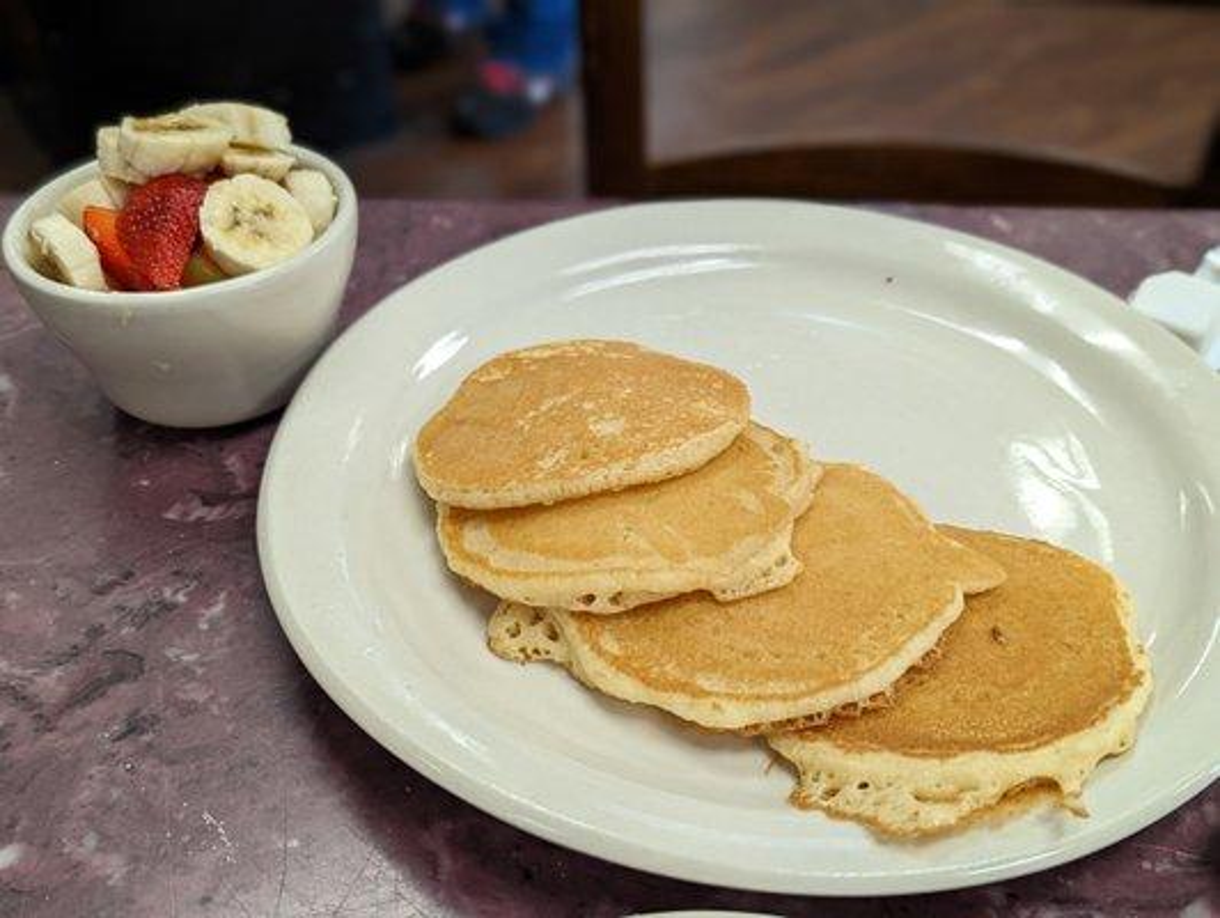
Operator: Before I go further, how long is the golden brown pancake at (778,629) (cm)?
Robot: 12 centimetres
Operator: Determine the physical width of the banana slice at (253,223). In cm, please.
Robot: 3 centimetres
Operator: What's the biggest dimension of the sliced banana at (173,143) (cm)?
Robot: 3 centimetres
Operator: The length of the stack of pancakes at (773,588) is what (cm)?
Robot: 18 centimetres
Operator: For this image, determine the depth of the sliced strawberry at (161,228). In cm, please.
Robot: 45 centimetres
